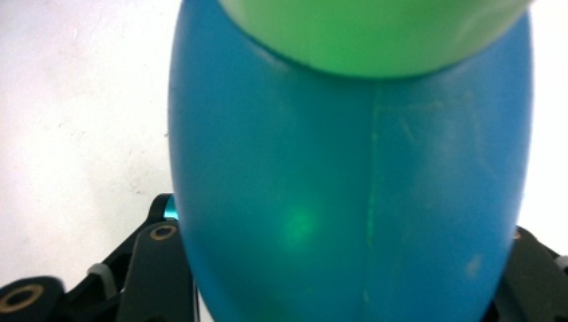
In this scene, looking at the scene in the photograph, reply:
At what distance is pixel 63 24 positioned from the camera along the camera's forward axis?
0.26m

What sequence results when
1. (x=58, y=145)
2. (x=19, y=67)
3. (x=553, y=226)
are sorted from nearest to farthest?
(x=553, y=226) < (x=58, y=145) < (x=19, y=67)

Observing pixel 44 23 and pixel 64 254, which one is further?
pixel 44 23

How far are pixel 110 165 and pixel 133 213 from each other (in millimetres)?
42

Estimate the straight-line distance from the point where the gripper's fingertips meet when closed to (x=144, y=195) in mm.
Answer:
139

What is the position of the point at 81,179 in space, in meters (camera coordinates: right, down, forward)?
(-0.145, 0.013, 0.207)

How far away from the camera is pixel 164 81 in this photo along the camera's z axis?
0.763 ft

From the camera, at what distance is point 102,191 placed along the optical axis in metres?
0.20

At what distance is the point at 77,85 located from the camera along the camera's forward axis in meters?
0.23

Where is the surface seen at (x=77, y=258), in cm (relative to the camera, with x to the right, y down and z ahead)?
(-13.5, 6.4, 18.9)

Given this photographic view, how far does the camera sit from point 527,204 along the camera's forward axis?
0.637 ft

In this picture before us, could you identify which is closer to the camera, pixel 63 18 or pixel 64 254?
pixel 64 254

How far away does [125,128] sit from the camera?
8.63 inches

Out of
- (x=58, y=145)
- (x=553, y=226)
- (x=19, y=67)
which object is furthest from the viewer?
(x=19, y=67)

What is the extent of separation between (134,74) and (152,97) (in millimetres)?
28

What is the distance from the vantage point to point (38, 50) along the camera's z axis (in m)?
0.25

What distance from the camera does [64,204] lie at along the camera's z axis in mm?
201

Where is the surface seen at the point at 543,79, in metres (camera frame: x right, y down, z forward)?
(0.202, -0.063, 0.225)

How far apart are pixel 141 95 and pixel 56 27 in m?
0.11

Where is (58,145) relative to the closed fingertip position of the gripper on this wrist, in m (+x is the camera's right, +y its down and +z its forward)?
(-0.177, -0.018, 0.103)

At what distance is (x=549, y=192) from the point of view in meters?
0.20

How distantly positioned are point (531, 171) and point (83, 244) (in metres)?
0.31

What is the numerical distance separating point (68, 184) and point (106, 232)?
0.05 m

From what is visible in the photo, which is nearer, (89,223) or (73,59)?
(89,223)

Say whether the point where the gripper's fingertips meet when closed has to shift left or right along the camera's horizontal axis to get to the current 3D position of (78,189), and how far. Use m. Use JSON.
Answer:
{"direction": "left", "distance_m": 0.154}

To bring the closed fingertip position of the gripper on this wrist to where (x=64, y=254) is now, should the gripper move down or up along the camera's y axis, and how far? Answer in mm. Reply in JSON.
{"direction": "down", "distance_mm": 55}

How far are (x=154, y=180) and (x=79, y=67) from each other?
12.4 centimetres
